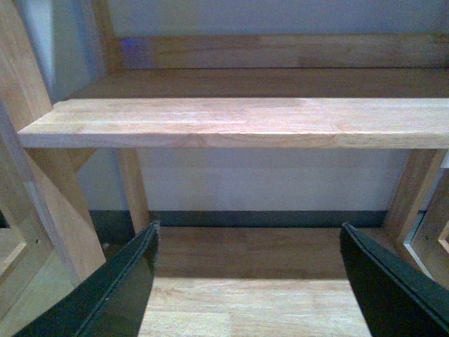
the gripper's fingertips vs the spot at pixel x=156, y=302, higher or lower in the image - higher
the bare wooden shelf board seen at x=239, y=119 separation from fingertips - 212 millimeters
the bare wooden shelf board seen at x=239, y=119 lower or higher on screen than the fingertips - higher
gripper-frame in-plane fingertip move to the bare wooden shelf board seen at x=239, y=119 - 7 millimeters to the right; 32 millimeters down
